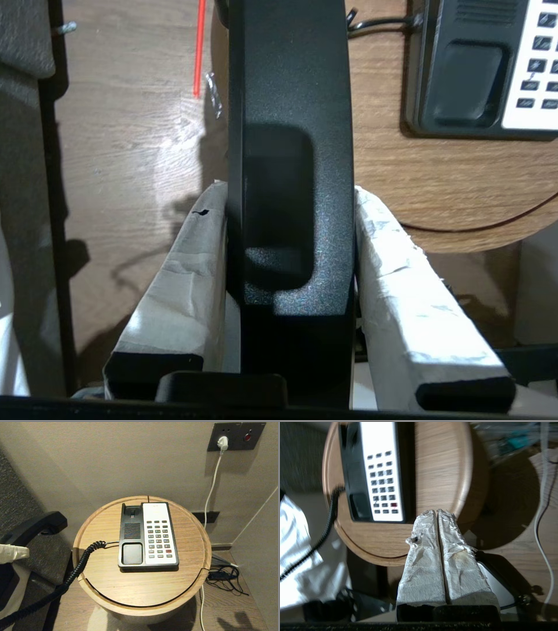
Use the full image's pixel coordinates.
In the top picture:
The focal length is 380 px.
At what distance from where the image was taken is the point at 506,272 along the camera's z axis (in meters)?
1.08

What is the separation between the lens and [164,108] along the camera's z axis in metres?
0.83

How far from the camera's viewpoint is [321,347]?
3.64 inches

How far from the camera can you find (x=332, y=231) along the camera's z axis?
0.10 m

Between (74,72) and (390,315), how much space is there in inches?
35.86

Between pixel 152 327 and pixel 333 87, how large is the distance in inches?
2.94

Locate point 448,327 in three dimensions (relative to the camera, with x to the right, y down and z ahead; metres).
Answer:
(0.028, 0.019, 0.064)

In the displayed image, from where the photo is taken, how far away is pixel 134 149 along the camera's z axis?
82.3 centimetres

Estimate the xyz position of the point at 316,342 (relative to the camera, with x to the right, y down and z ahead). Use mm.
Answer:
(9, 33, 92)

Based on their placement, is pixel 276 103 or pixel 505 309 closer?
pixel 276 103

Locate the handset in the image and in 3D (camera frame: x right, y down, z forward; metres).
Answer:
[289,151], at (0.002, -0.015, 0.097)

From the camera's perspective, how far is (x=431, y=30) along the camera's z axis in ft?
0.90

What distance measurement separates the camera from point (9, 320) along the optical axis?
0.48 metres

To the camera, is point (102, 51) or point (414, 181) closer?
point (414, 181)

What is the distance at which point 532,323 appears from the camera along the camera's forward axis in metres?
1.03

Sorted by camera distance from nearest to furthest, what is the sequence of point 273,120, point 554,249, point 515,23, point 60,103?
point 273,120, point 515,23, point 60,103, point 554,249

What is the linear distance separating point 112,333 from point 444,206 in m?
0.79

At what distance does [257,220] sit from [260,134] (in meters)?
0.02
